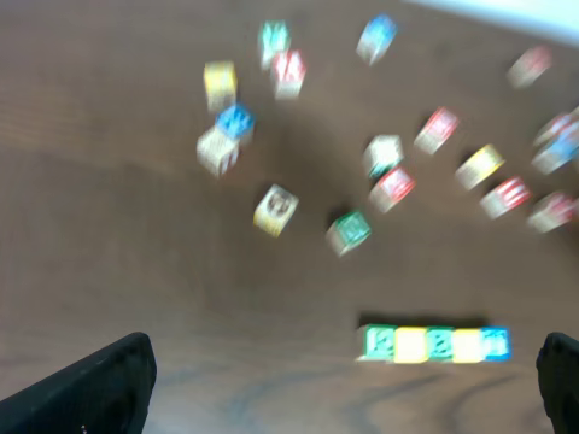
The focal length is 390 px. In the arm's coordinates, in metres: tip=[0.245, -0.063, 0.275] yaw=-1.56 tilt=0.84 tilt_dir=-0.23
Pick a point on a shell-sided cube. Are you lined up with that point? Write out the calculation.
Shell-sided cube: pixel (215, 148)
Where the gripper would land if lowered vertically: (259, 358)
Offset right in the picture ≈ -0.061 m
Offset up in the picture ≈ 0.195 m
Picture right, in the arm's axes = (cos(yaw), sin(yaw)) = (cos(-1.56), sin(-1.56)) = (0.011, -1.000)
Picture up, in the arm's axes = (-sin(yaw), cos(yaw)) = (1.000, 0.011)
Move = offset right × picture right + offset up × picture up = -0.061 × (0.011, -1.000) + 0.195 × (1.000, 0.011) = (0.194, 0.063) m
New position = tip + move = (0.245, -0.063) + (0.194, 0.063) = (0.439, 0.000) m
Length of the move = √(0.194² + 0.063²) = 0.204 m
Lined up (within 0.02 m)? 0.204 ≥ 0.02, so no
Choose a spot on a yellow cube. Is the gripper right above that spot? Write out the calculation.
Yellow cube: pixel (410, 353)
Where the gripper would land if lowered vertically: (259, 358)
Offset right in the picture ≈ 0.136 m
Offset up in the picture ≈ 0.006 m
Picture right, in the arm's axes = (cos(yaw), sin(yaw)) = (cos(-1.56), sin(-1.56)) = (0.011, -1.000)
Picture up, in the arm's axes = (-sin(yaw), cos(yaw)) = (1.000, 0.011)
Move = offset right × picture right + offset up × picture up = 0.136 × (0.011, -1.000) + 0.006 × (1.000, 0.011) = (0.007, -0.136) m
New position = tip + move = (0.245, -0.063) + (0.007, -0.136) = (0.252, -0.199) m
Length of the move = √(0.007² + (-0.136)²) = 0.136 m
Lined up (within 0.02 m)? 0.136 ≥ 0.02, so no
